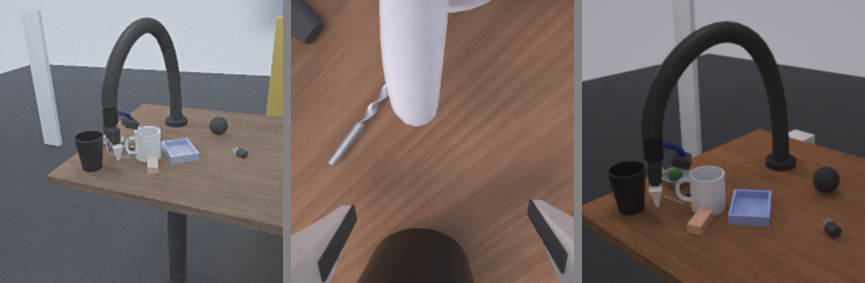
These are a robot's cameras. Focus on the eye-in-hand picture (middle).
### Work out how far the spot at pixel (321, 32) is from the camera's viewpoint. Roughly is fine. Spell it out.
One hundred six millimetres.

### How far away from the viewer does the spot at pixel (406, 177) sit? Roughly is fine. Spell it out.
One hundred twenty-eight millimetres.

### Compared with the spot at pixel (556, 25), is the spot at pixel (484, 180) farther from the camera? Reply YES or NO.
YES.

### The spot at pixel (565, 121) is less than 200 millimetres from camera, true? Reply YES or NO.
YES.

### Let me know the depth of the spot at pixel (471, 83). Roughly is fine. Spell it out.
One hundred ten millimetres.

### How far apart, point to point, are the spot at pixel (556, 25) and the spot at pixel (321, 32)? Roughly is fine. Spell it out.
One hundred four millimetres.

